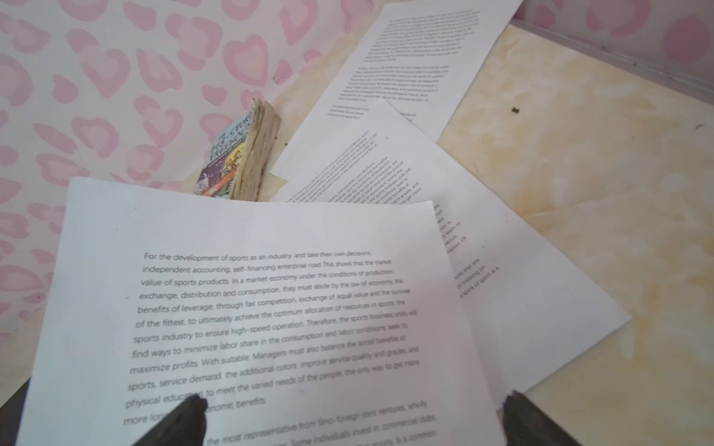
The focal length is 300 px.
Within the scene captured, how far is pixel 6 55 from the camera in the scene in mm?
401

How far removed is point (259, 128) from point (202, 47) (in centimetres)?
16.9

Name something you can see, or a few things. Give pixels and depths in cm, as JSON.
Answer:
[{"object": "paperback book", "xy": [240, 160], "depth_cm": 40.4}]

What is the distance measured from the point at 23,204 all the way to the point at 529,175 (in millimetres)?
749

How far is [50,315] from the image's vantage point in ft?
0.483

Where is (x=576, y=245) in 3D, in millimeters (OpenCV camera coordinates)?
(138, 14, 193)

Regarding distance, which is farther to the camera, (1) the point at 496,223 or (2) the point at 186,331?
(1) the point at 496,223

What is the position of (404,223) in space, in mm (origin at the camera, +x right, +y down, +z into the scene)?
(38, 1, 248)

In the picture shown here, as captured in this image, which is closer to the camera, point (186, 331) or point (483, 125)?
point (186, 331)

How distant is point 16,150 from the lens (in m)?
0.461

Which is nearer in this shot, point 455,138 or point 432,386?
point 432,386

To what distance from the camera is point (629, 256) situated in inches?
6.99

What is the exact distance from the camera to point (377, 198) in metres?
0.291

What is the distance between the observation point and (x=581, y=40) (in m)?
0.328

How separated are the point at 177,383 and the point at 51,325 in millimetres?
67

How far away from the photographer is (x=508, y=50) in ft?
1.001

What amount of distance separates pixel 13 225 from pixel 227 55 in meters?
0.471

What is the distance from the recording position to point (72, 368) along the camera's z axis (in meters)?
0.141
